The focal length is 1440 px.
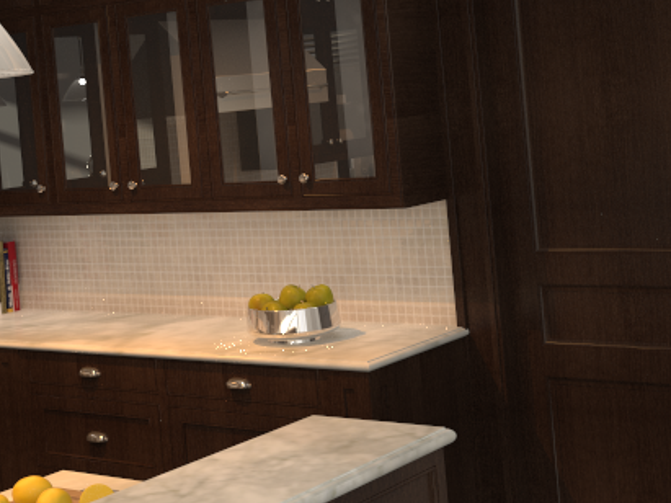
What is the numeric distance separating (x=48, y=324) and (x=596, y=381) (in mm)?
2128

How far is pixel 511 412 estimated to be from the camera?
4.96 meters

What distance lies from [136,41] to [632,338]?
6.56ft

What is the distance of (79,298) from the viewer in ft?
19.5

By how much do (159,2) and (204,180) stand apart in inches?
26.2

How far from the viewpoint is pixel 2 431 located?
543 cm

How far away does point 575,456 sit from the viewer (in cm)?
493

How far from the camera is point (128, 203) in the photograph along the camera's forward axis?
5337 millimetres

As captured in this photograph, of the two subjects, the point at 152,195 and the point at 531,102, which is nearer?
the point at 531,102

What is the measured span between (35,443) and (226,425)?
0.93m

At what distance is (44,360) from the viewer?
5262 millimetres

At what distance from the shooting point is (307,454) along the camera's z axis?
2.65m

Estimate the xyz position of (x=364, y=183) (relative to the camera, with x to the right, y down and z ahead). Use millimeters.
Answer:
(93, -223, 4756)

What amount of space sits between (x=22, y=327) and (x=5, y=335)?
0.18 metres

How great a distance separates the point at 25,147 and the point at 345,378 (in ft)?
6.01

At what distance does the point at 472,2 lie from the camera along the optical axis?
15.7ft

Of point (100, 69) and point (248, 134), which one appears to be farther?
point (100, 69)

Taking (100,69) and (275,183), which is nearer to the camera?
(275,183)

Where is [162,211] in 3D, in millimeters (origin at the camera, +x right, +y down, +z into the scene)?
(-631, -144, 5253)

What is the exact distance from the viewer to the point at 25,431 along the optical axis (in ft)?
17.6

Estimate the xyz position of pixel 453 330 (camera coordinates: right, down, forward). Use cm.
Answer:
(38, 26, 490)
